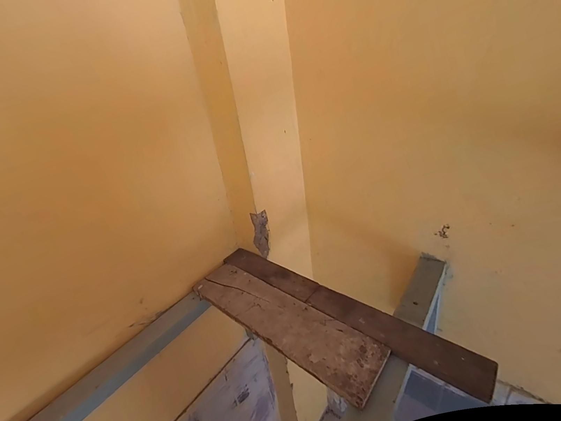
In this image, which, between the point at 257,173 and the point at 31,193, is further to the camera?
the point at 257,173

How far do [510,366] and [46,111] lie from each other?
1204 millimetres

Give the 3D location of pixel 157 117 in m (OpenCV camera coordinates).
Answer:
(-0.286, -0.218, 0.621)

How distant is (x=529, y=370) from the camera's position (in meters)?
0.689

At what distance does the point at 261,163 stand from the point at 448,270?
575 millimetres

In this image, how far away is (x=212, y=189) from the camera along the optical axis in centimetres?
75.0

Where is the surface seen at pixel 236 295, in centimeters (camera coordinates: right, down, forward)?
(-11.0, 21.2, 66.1)

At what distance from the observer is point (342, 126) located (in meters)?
0.746

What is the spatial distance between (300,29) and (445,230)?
0.634 metres

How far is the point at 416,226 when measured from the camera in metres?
0.716

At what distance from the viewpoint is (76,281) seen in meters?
0.526

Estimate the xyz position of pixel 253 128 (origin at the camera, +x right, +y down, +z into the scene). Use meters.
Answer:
(-0.067, -0.207, 0.670)

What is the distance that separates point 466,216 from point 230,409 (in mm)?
977

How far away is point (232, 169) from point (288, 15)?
0.427 metres

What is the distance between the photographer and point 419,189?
68.3 cm

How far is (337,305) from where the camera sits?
0.600 m

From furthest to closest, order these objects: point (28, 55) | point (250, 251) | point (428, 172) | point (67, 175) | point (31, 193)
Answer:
point (250, 251) → point (428, 172) → point (67, 175) → point (31, 193) → point (28, 55)

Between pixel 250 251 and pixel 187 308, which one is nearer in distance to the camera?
pixel 187 308

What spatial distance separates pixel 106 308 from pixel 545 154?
940 millimetres

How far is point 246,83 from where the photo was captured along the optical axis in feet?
2.087

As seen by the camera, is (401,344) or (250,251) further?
(250,251)

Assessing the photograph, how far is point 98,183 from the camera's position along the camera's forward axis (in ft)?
1.821

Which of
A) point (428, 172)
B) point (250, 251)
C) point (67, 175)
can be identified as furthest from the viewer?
point (250, 251)
